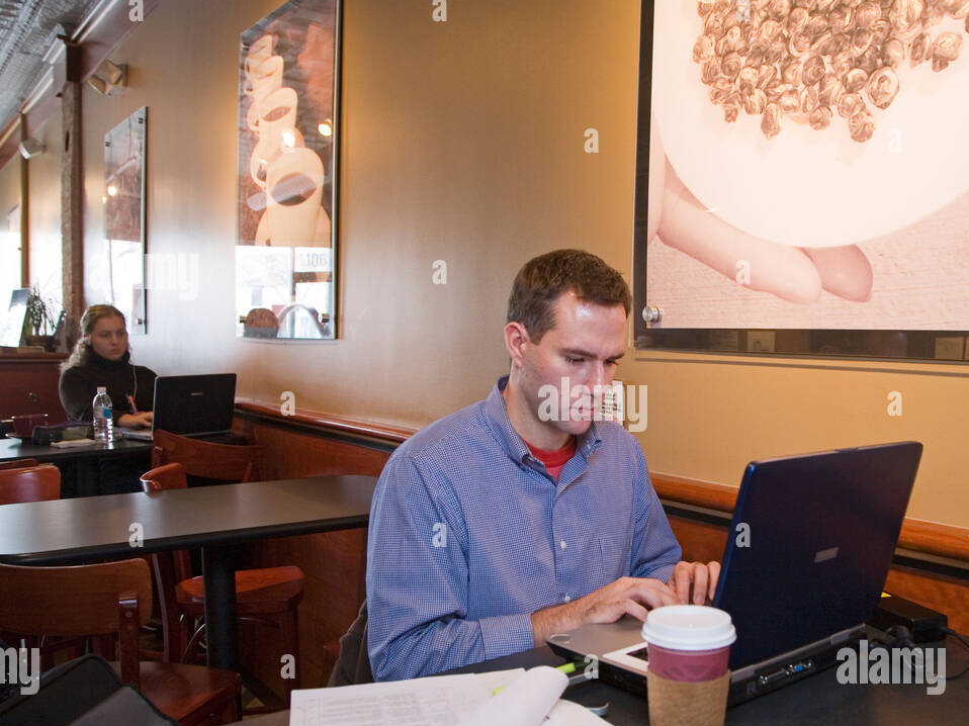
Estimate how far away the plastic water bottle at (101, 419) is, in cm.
455.9
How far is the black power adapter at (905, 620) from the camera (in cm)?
155.2
